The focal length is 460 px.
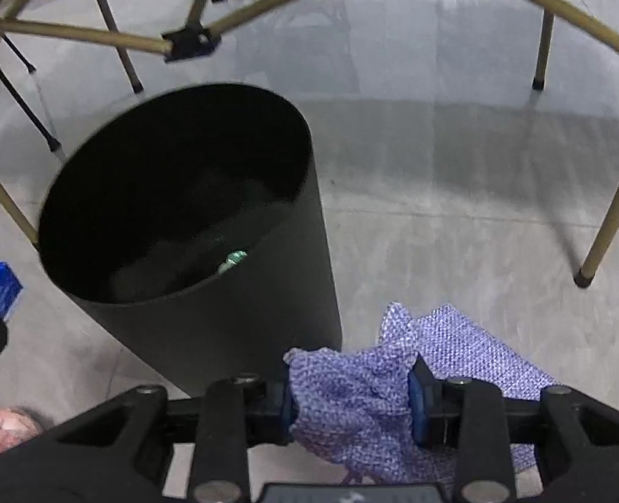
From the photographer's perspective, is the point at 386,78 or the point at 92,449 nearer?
the point at 92,449

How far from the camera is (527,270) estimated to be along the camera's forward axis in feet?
1.693

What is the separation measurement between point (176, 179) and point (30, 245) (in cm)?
44.3

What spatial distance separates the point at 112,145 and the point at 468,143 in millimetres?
513

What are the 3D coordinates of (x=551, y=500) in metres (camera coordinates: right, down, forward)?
(0.032, 0.034, 0.049)

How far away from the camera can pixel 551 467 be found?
67 mm

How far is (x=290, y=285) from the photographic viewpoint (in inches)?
11.78

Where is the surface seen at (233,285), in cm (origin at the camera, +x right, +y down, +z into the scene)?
(-4.3, 1.9, 25.5)

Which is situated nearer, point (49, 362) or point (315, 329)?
point (315, 329)

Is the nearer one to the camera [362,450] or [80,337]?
[362,450]

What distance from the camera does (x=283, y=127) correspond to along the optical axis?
351 mm

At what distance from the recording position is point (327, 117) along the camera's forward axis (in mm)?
741

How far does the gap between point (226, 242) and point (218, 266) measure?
38 millimetres

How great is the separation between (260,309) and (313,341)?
10.8 cm

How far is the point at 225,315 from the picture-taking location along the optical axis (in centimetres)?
27.2

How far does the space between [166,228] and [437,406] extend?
411 millimetres

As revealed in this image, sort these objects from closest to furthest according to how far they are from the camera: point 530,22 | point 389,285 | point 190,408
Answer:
point 190,408 < point 389,285 < point 530,22

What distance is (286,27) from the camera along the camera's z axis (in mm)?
971

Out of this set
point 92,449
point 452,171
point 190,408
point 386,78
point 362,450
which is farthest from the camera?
point 386,78

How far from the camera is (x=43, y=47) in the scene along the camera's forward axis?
4.171 feet

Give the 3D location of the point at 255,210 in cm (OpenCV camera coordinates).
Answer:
(-5.8, -4.2, 47.8)

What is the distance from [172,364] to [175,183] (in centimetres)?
19.2

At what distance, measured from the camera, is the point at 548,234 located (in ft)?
1.770
